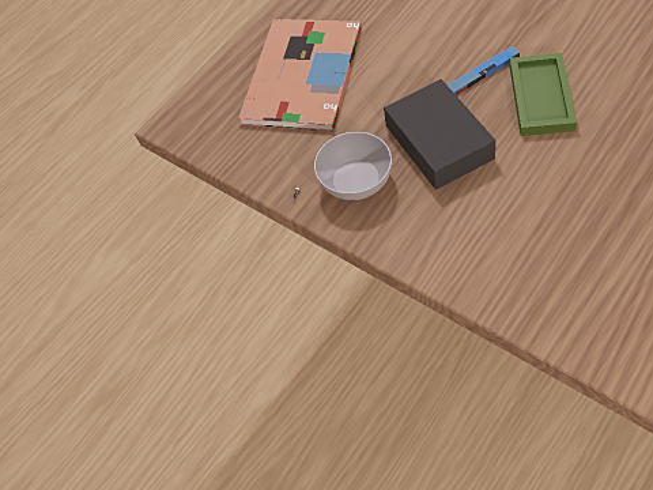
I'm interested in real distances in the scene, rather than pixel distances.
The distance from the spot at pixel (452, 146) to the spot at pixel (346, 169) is 13.8 cm.
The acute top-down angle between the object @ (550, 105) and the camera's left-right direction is 89 degrees.
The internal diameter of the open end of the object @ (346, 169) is 9.3 cm.
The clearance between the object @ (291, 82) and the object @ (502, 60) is 13.8 cm.
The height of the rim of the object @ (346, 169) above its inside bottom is 3.4 cm.
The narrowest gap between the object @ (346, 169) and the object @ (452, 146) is 2.8 cm.
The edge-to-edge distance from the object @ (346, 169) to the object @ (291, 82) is 4.6 cm.
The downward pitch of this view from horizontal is 57 degrees.
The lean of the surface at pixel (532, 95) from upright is 89 degrees.
